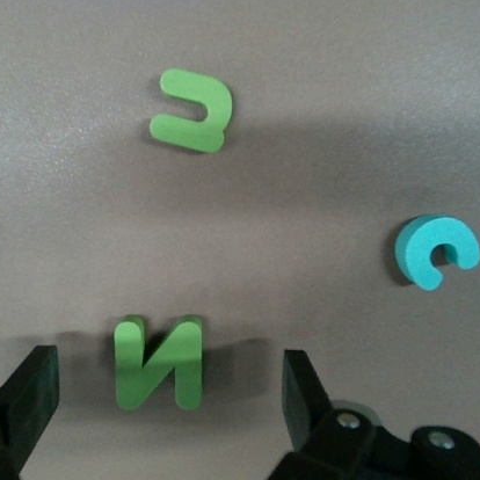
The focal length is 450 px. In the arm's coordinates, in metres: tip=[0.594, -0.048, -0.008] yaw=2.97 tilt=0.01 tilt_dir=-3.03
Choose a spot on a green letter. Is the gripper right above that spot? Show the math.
Green letter: at (180, 351)
Spot straight below the gripper: (170, 376)
Gap right in the picture ≈ 0.004 m
Gap up in the picture ≈ 0.013 m
Picture right, in the arm's axes = (cos(yaw), sin(yaw)) = (cos(2.97), sin(2.97)) = (-0.985, 0.171)
Picture up, in the arm's axes = (-sin(yaw), cos(yaw)) = (-0.171, -0.985)
Move = gap right · picture right + gap up · picture up = 0.004 · (-0.985, 0.171) + 0.013 · (-0.171, -0.985) = (-0.006, -0.012) m
Goal = tip + move = (0.594, -0.048) + (-0.006, -0.012) = (0.588, -0.060) m
Distance to move = √((-0.006)² + (-0.012)²) = 0.013 m
Lined up (within 0.02 m)? 0.013 < 0.02, so yes
